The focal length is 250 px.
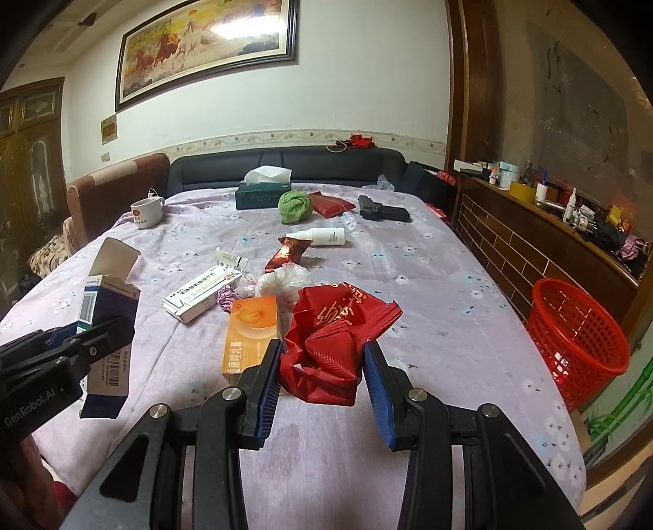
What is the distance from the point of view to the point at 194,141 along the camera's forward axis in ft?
5.52

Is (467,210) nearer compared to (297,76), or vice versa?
(467,210)

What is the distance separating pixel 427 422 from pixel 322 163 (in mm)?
1673

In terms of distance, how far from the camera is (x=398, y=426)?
0.06 metres

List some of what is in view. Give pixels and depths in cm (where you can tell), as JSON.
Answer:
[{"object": "red mesh basket", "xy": [576, 326]}, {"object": "orange box", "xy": [253, 330], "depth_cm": 21.6}, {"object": "cluttered wooden sideboard", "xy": [551, 228]}, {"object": "green tissue box", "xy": [263, 196], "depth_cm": 59.0}, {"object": "crumpled red wrapper", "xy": [333, 330], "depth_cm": 11.4}, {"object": "red-brown wrapper", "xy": [288, 253], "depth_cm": 33.4}]

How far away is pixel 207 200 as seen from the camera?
2.144 feet

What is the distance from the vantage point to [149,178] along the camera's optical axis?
5.036 ft

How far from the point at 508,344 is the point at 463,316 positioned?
0.07 m

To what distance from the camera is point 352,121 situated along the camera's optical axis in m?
1.54

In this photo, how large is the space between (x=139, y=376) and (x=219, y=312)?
120mm

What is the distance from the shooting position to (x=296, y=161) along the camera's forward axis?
1.53 m

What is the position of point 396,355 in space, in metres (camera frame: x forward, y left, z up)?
(0.225, -0.071, -0.071)

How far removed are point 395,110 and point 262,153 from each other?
1.02 metres

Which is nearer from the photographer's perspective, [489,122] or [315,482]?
[315,482]

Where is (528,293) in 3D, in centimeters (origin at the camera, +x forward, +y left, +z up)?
(59.9, -65.9, -3.7)

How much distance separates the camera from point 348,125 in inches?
61.65

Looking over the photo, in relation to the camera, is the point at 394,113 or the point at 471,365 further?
the point at 394,113

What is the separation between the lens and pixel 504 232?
727 millimetres
